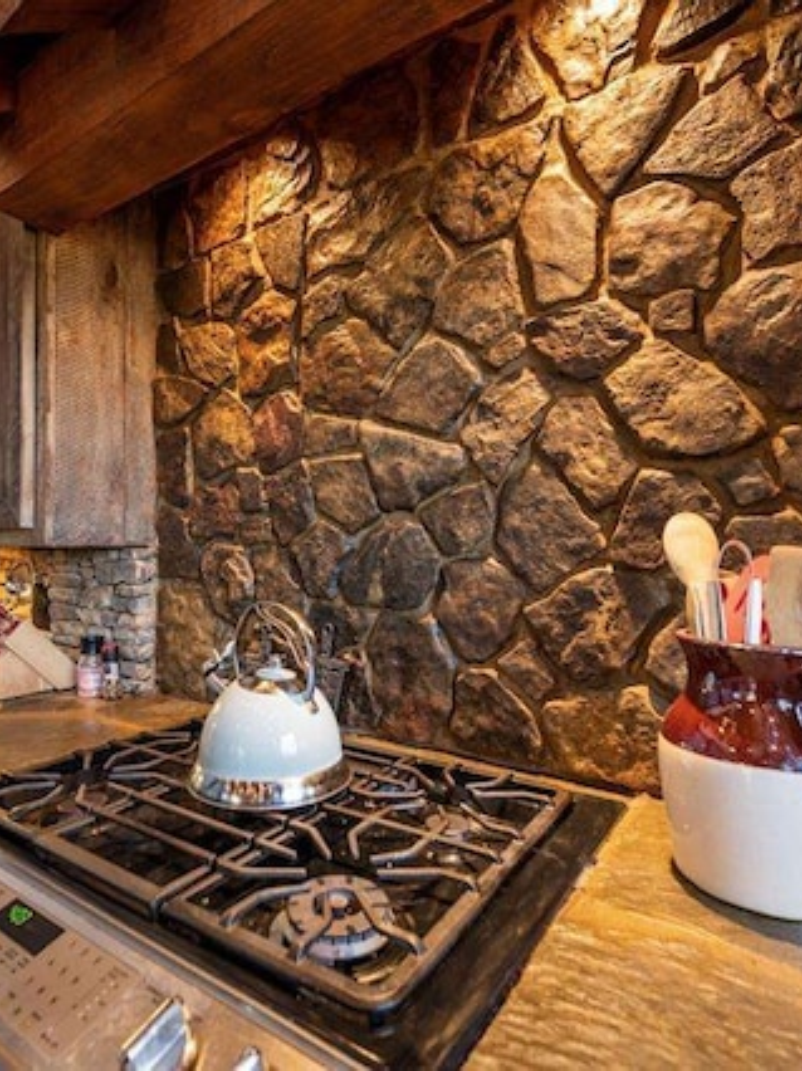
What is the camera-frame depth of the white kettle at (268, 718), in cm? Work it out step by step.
Opposite edges: (268, 600), (268, 811)
Real size parallel to the image plane ~ 30.4 cm
Apparent size = 811 - 600 = 211 px
Focal length ~ 650 px
Depth = focal length * real size / apparent size = 650 * 30.4 / 211 = 93.6 cm
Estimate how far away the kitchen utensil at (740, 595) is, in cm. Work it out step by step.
Opposite edges: (742, 540), (742, 644)
Real size parallel to the image plane ~ 12.5 cm
Apparent size = 644 - 540 = 104 px
Depth = focal length * real size / apparent size = 650 * 12.5 / 104 = 78.1 cm
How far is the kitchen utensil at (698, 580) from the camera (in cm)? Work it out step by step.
Opposite edges: (680, 512), (722, 641)
Real size parallel to the image plane ~ 17.9 cm
Apparent size = sqrt((722 - 680)**2 + (641 - 512)**2) = 136 px
Depth = focal length * real size / apparent size = 650 * 17.9 / 136 = 85.6 cm
